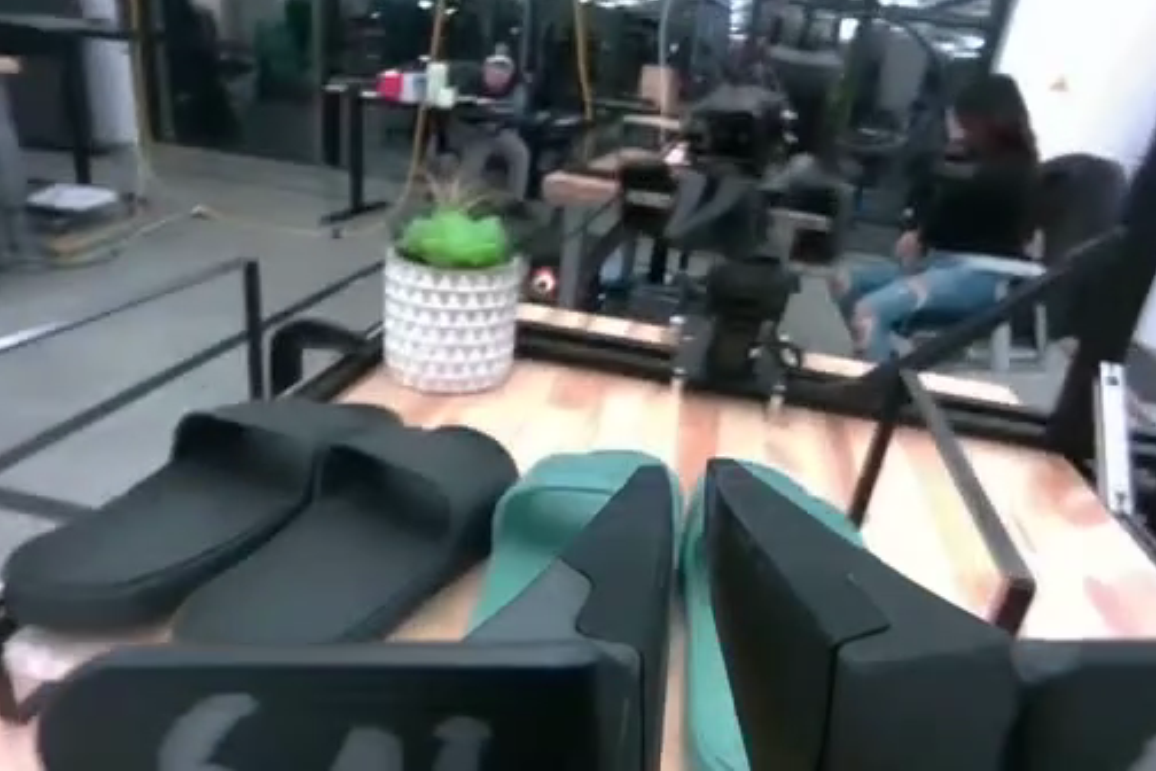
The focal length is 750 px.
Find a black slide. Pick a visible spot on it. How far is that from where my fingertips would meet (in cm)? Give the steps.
Where the fingertips would meet: at (682, 495), depth: about 11.0 cm
Black slide: at (104, 574), depth: about 33.0 cm
Forward = object depth - fingertip depth = 33.0 - 11.0 = 22.0 cm
Right of the fingertips: about -23.9 cm
Down from the fingertips: about 7.5 cm
Distance = sqrt(forward^2 + right^2 + down^2) = sqrt(22.0^2 + (-23.9)^2 + 7.5^2) = 33.3 cm
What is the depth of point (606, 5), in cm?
413.7
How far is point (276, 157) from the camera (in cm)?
479.2
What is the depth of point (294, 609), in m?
0.331
